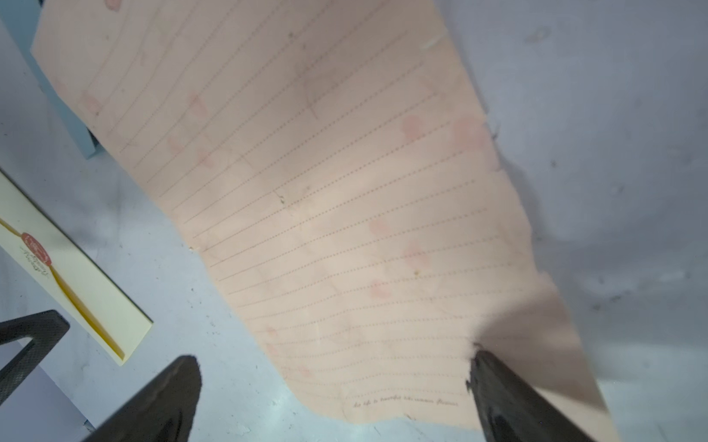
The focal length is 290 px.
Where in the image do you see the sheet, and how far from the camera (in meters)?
[326,197], 0.102 meters

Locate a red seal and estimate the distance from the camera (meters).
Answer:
(37, 249), 0.213 meters

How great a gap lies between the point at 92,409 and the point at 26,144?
1.613ft

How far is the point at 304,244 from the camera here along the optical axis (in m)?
0.12

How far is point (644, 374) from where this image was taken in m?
0.10

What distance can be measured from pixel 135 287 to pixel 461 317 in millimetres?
205

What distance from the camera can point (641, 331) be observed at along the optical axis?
90mm

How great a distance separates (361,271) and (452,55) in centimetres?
7.3

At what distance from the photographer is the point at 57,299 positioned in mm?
250

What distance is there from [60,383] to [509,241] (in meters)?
0.70

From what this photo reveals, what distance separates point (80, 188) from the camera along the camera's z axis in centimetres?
15.6

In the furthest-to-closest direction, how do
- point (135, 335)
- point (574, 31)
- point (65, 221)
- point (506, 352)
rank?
point (135, 335) > point (65, 221) > point (506, 352) > point (574, 31)

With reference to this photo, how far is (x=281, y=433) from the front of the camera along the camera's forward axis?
0.21 meters

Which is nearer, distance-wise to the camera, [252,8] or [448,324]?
[252,8]

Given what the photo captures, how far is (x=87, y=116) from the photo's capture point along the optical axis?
123mm

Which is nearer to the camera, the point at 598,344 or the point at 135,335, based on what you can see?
the point at 598,344

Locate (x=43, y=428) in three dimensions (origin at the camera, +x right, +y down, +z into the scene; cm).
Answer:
(-56.9, 35.4, 50.3)

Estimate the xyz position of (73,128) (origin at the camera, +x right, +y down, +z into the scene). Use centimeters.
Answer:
(-14.0, -4.3, 13.1)

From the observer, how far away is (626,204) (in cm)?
7.6
